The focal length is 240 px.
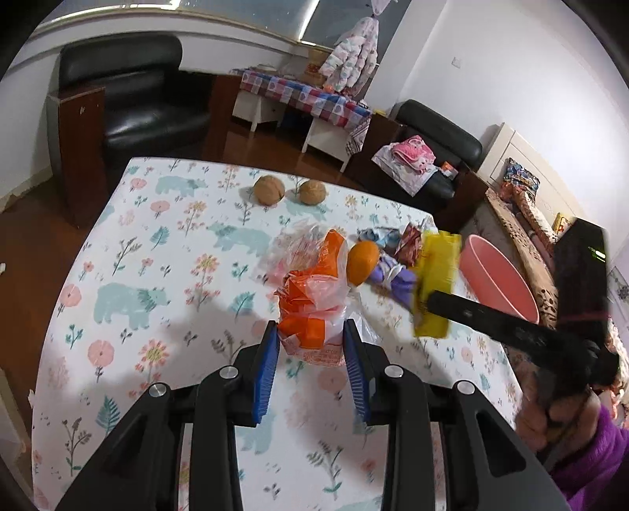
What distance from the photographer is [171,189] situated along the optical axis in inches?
9.68

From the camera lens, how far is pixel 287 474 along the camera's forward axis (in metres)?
0.110

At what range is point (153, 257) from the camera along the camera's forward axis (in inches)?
7.14

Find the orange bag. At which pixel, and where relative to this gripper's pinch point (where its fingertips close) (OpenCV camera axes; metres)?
(315, 311), offset (0.001, -0.014, -0.020)

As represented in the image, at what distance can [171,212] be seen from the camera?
22.4 centimetres

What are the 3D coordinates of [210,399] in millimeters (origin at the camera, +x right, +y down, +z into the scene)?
(-31, 41, 62)

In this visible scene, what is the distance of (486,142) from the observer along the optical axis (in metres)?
1.555

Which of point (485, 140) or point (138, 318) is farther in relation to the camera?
point (485, 140)

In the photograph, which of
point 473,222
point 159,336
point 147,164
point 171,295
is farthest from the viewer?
point 473,222

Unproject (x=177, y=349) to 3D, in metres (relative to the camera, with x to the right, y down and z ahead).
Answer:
(-0.093, 0.057, 0.142)

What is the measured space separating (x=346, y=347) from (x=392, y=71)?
2351 millimetres

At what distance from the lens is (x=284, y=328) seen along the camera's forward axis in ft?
0.374

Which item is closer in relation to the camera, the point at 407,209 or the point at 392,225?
the point at 392,225

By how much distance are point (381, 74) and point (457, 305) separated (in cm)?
229.1

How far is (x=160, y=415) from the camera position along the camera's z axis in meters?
0.051

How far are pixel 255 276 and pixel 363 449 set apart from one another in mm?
167

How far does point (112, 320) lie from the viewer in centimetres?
13.0

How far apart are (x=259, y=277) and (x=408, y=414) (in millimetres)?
175
